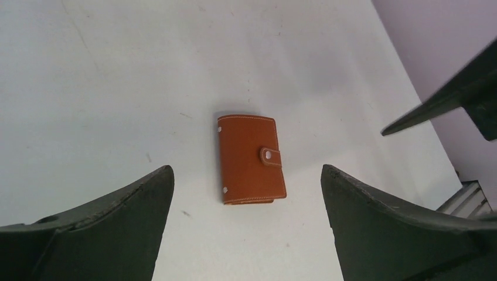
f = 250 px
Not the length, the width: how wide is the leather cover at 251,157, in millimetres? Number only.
75

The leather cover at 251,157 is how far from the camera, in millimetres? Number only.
294

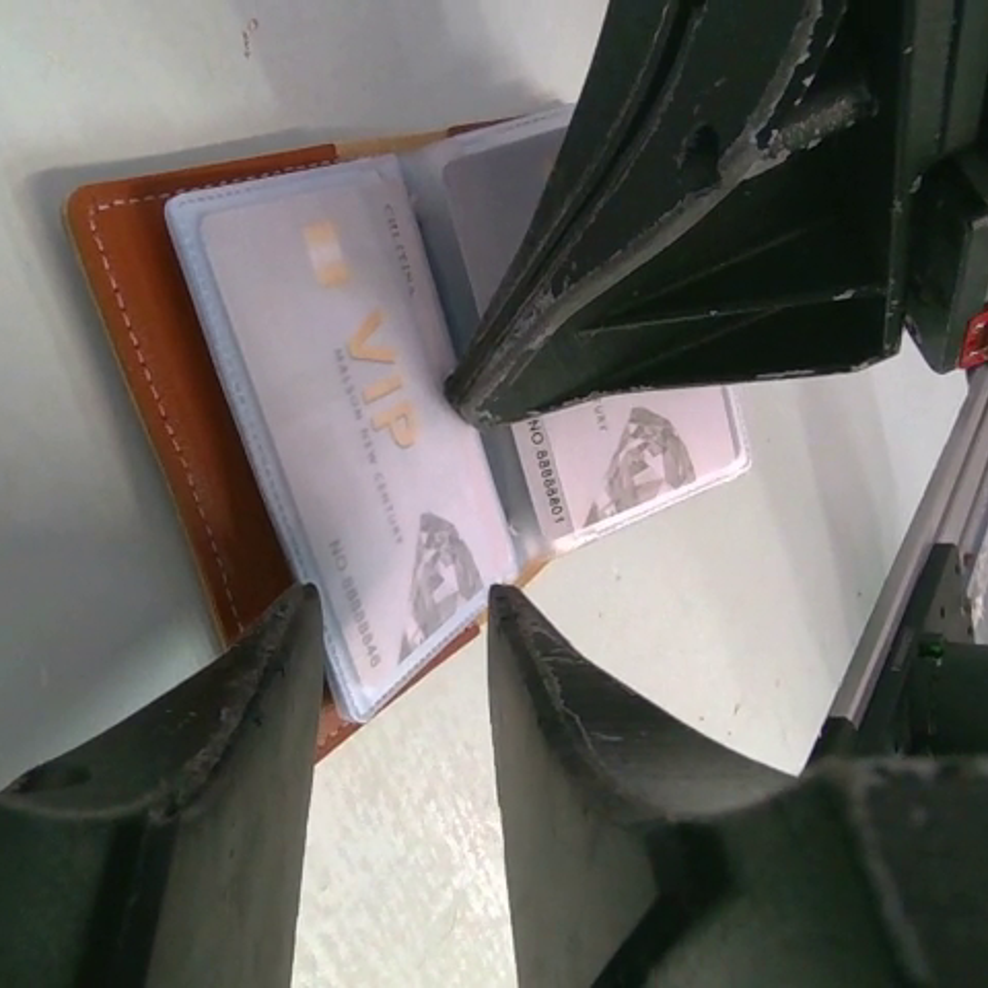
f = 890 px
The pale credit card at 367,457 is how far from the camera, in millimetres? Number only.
163

